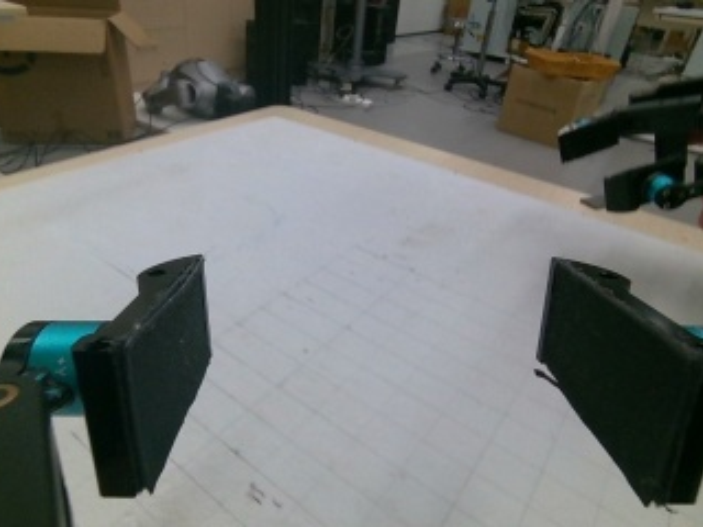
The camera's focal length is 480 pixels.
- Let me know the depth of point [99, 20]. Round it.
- Approx. 178 centimetres.
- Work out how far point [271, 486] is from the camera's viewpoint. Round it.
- Approx. 19 centimetres.
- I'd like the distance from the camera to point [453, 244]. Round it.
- Approx. 38 centimetres.
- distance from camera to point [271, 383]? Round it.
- Approx. 23 centimetres.
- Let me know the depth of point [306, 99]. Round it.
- Approx. 295 centimetres.
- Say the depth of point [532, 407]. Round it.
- Approx. 24 centimetres.
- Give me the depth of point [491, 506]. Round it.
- Approx. 19 centimetres.
